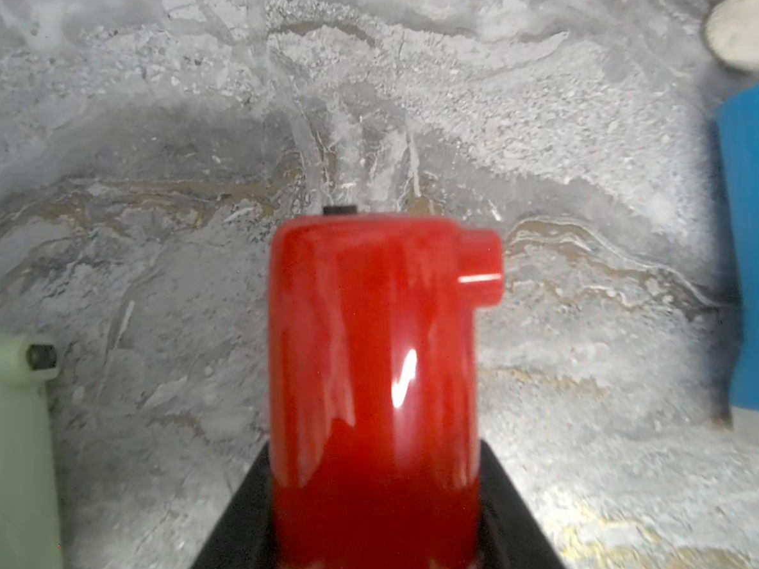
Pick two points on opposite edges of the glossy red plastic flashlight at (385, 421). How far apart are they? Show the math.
Real size ~ 3.3 cm
Edge pixels: (271, 421), (476, 421)
Size in the image = 476 - 271 = 205 px
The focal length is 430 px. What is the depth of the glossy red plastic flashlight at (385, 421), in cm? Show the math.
Distance from the camera = focal length * real size / size in the image = 430 * 3.3 / 205 = 6.9 cm
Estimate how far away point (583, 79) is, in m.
0.167
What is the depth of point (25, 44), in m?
0.147
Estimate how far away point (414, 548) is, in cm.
6.4
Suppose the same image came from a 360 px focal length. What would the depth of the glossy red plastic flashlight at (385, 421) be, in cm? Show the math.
Distance from the camera = focal length * real size / size in the image = 360 * 3.3 / 205 = 5.8 cm
